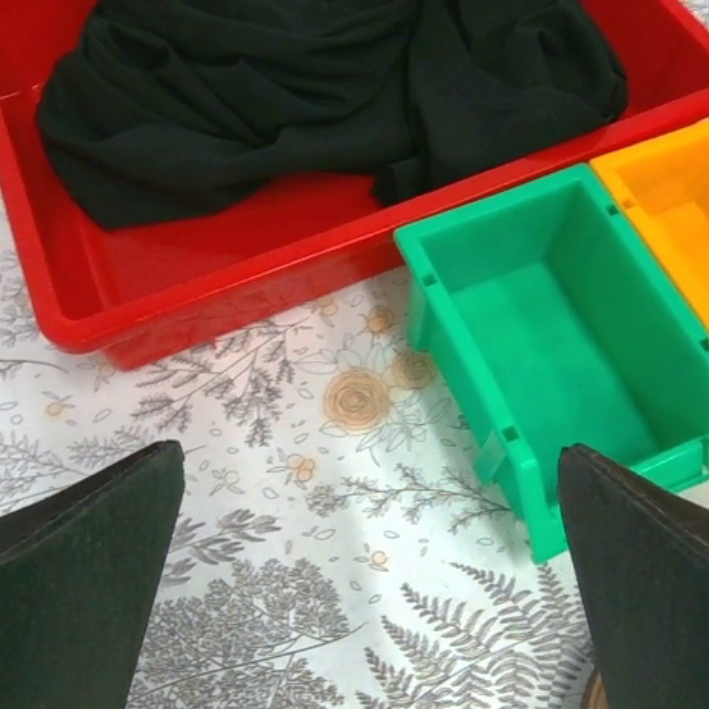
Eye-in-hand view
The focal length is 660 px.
Which side would I find the green bin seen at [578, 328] on relative to my fingers, left or right?
right

How far does the arm still need to advance before the fingertips are even with the green bin, in meters?
0.203 m

